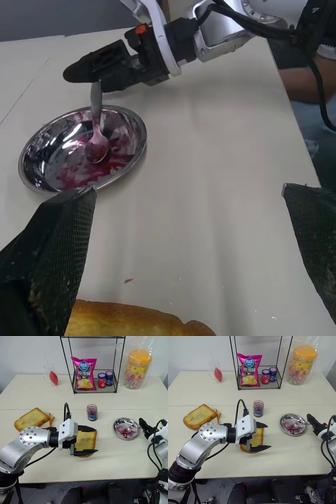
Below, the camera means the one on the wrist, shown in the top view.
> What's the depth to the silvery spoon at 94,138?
Roughly 312mm.
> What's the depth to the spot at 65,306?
Roughly 71mm.
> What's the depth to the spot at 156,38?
Roughly 274mm.
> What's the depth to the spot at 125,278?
Roughly 210mm.
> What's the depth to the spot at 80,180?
Roughly 280mm.
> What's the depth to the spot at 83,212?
Roughly 87mm.
